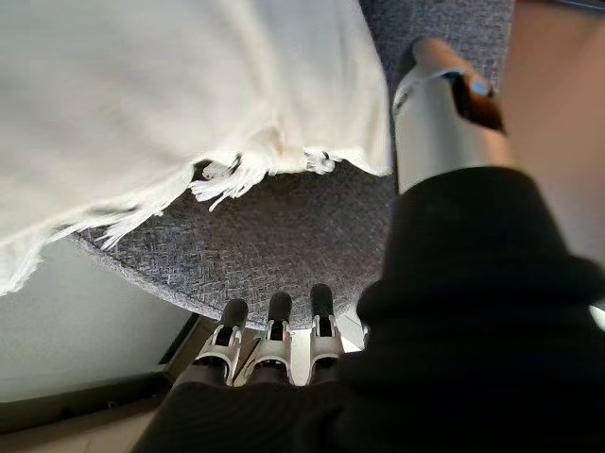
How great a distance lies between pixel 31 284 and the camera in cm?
75.3

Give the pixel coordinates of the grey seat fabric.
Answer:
(285, 245)
